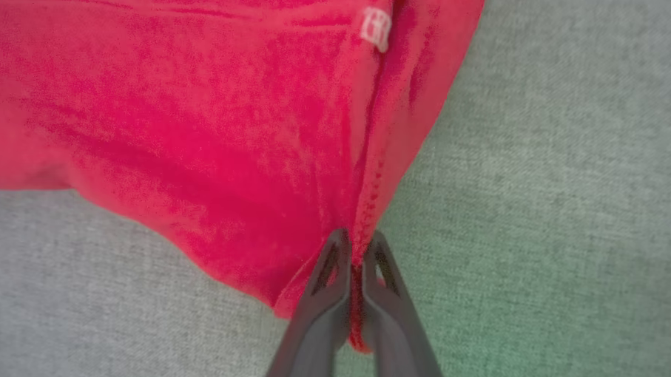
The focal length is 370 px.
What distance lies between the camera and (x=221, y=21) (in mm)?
108

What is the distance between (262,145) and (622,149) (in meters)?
0.108

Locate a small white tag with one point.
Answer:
(376, 28)

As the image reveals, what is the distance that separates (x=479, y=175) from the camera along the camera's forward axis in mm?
111

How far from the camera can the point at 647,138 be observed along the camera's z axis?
0.340ft

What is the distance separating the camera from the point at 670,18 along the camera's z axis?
0.342 ft

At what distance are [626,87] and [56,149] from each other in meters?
0.178

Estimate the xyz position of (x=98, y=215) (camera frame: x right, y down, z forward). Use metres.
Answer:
(-0.080, 0.009, 0.125)

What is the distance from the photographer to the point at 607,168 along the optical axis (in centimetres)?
10.5

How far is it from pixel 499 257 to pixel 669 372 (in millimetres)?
63

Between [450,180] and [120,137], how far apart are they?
0.104 m

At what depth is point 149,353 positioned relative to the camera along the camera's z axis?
0.412 ft

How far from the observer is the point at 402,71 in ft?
0.305

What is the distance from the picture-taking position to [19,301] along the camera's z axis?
131 millimetres

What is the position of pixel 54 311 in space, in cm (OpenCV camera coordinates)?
(-9.8, 4.3, 13.0)
